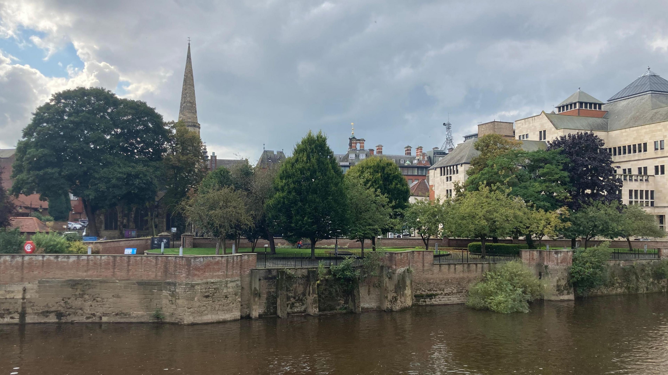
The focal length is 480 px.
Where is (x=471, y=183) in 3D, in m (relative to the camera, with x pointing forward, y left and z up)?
(47.19, -13.46, 0.35)

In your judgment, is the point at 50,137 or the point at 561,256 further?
the point at 50,137

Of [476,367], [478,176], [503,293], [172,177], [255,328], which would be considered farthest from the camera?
[172,177]

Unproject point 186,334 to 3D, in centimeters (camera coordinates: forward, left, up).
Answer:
(2556, 780, -781)

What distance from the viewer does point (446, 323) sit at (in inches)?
1163

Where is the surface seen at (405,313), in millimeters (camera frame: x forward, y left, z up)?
(31750, -4714, -8302)

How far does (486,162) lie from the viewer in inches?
1922

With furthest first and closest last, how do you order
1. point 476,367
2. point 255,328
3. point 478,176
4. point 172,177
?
point 172,177
point 478,176
point 255,328
point 476,367

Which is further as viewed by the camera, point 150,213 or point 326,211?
point 150,213

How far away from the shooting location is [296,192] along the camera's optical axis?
1368 inches

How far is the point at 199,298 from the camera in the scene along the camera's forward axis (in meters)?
27.4

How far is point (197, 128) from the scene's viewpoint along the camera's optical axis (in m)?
74.3

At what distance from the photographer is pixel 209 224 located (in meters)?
35.8

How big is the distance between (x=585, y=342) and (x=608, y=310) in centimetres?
972

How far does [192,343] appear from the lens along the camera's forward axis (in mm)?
24266

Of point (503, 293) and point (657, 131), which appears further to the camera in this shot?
point (657, 131)

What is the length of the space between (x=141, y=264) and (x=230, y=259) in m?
5.03

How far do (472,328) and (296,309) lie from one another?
10.7 metres

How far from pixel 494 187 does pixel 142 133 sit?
37.8m

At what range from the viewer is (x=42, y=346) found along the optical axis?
931 inches

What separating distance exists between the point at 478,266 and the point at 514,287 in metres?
3.04

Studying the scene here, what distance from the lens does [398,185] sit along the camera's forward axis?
4744cm

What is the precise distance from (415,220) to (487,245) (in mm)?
10324
